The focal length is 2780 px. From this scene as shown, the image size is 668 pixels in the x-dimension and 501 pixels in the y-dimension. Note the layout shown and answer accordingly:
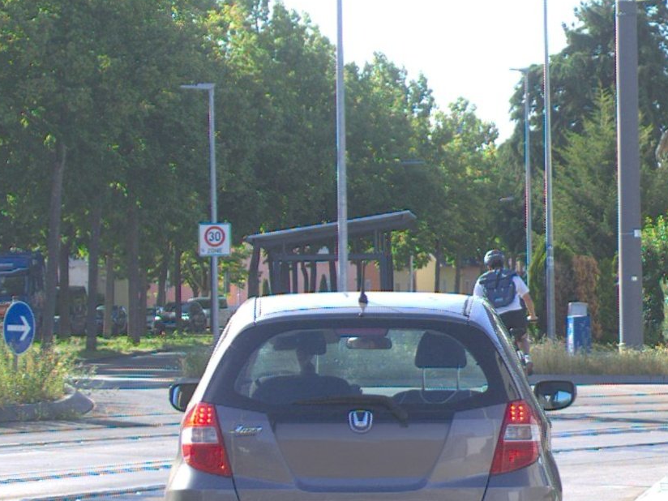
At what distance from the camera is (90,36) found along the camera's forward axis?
6742 centimetres

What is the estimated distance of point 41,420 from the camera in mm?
30329

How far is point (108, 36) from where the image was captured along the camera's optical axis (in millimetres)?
67159

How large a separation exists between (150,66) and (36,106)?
122 inches

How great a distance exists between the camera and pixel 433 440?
11008 millimetres

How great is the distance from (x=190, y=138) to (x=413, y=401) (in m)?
68.3

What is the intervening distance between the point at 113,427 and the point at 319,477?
18.9 meters

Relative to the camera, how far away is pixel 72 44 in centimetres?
6641

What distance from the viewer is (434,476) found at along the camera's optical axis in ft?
35.7

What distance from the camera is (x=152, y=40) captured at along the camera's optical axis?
67.7 m

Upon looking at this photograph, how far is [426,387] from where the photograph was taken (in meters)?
11.0

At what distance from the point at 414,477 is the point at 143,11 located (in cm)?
6000

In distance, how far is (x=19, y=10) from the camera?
75909mm

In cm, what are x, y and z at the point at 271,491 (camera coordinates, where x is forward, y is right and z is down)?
(1104, -25, 95)

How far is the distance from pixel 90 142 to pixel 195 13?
9.07 meters

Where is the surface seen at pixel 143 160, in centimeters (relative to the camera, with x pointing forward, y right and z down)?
(7200, -488, -228)

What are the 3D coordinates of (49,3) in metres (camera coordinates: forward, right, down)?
(75.10, -7.62, -6.56)
